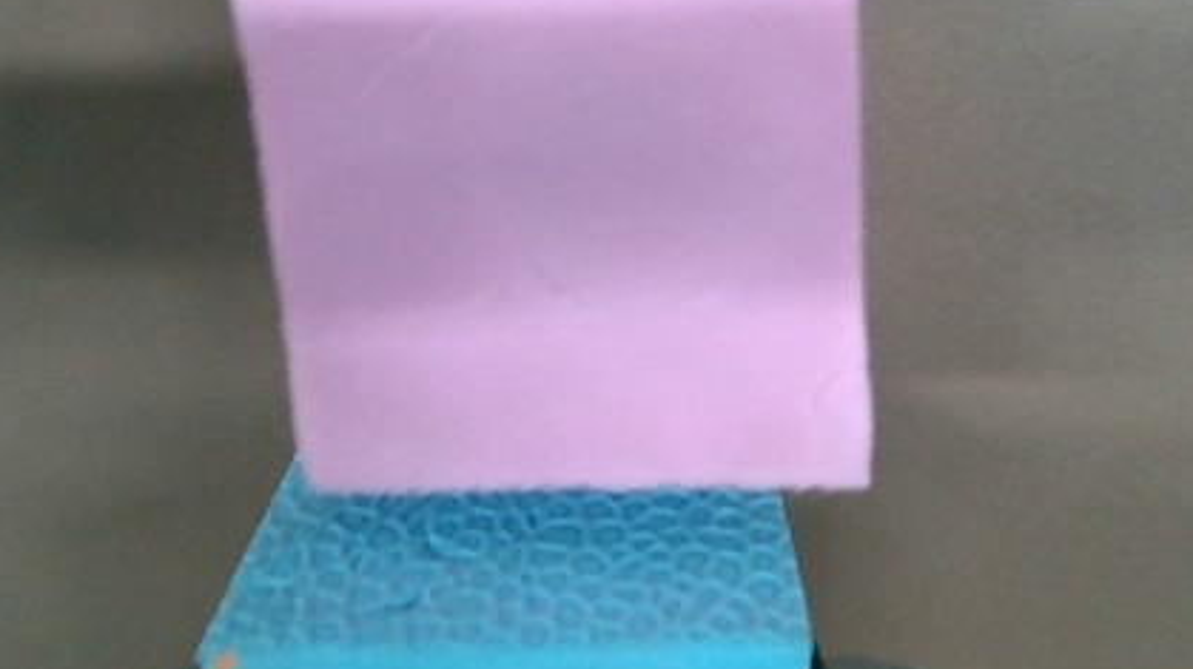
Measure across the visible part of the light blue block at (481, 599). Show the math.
Physical span ≈ 5.7 cm
Opposite edges: (223, 599), (804, 599)
Span in the image = 804 - 223 = 581 px
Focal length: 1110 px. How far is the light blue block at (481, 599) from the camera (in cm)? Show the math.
Depth = focal length × physical span / span in the image = 1110 × 5.7 / 581 = 10.9 cm
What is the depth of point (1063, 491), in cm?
17.1
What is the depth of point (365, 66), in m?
0.093
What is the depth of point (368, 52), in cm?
9.3
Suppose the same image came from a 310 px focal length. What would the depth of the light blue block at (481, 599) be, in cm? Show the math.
Depth = focal length × physical span / span in the image = 310 × 5.7 / 581 = 3.0 cm
